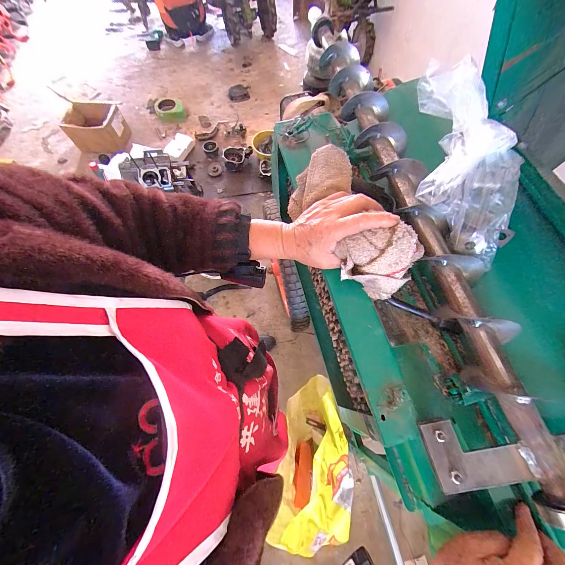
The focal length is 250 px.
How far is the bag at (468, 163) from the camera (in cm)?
30.3
